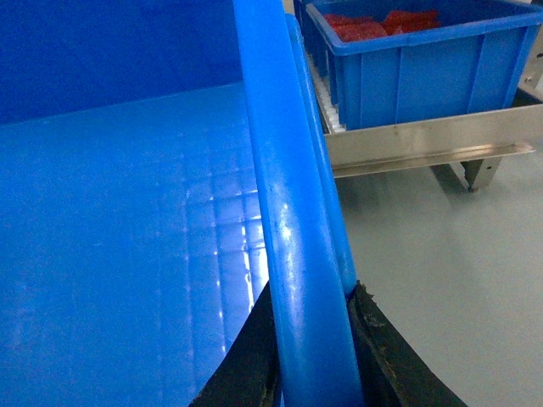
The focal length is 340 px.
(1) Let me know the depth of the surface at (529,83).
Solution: Approximately 66.3cm.
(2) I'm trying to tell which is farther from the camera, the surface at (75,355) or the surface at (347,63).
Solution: The surface at (347,63), by depth.
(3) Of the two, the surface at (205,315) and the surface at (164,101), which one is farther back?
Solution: The more distant is the surface at (164,101).
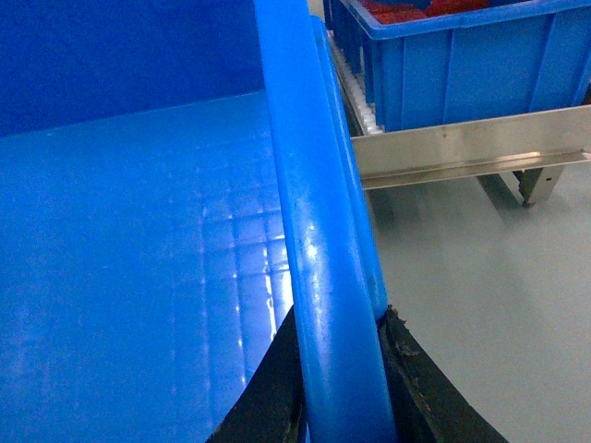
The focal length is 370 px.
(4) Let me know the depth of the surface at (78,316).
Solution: Approximately 24.3cm.
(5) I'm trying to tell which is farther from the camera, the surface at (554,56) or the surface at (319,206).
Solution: The surface at (554,56), by depth.
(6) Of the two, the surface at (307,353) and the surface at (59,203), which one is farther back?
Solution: The more distant is the surface at (59,203).
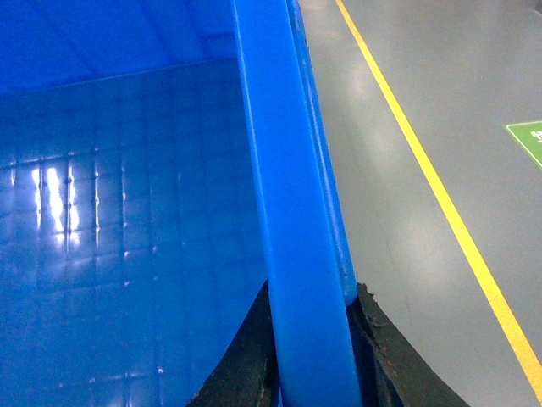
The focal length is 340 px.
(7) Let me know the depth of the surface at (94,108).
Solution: Approximately 27.3cm.
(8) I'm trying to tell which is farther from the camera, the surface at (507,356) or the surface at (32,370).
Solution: The surface at (507,356), by depth.
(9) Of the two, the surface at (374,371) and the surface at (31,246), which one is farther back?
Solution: The more distant is the surface at (31,246).
